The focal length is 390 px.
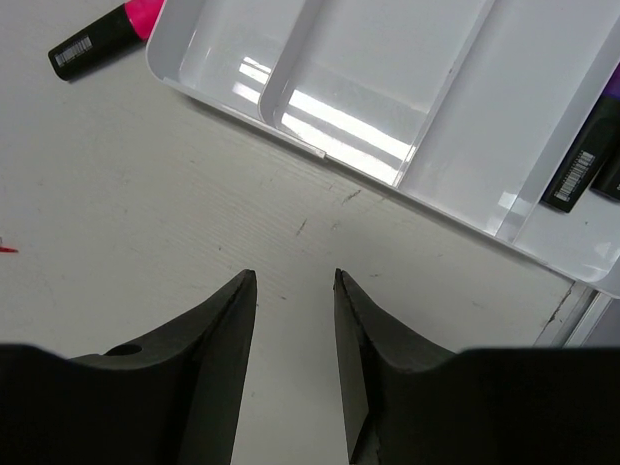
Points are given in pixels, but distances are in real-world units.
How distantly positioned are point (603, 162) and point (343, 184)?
0.169 meters

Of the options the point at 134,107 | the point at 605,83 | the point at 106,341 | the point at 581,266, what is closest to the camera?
the point at 605,83

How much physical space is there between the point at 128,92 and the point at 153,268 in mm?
137

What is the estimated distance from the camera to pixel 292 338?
0.302m

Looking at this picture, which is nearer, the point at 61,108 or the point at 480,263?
the point at 480,263

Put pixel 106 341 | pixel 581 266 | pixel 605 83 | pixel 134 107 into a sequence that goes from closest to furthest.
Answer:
pixel 605 83 < pixel 581 266 < pixel 134 107 < pixel 106 341

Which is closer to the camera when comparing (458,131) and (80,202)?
(458,131)

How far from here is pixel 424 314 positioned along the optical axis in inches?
11.31

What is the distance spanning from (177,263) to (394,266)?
6.60 inches

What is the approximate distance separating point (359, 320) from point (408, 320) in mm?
209

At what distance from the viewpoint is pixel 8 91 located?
1.024 feet

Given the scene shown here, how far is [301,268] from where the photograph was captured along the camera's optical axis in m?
0.296

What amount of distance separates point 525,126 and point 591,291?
0.126m

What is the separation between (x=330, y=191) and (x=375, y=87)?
7.9cm

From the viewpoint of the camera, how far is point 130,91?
0.981ft

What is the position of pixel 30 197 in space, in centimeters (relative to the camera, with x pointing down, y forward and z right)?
(-2.9, 32.0, -23.0)

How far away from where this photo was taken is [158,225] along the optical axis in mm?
307

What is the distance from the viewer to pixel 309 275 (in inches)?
11.63

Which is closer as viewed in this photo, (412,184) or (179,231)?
(412,184)

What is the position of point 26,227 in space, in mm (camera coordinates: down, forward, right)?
(-4, 323, -236)

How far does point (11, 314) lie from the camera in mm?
334

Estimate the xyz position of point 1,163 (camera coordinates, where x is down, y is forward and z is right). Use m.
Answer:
(-0.057, 0.320, -0.254)

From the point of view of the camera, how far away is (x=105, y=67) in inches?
11.78
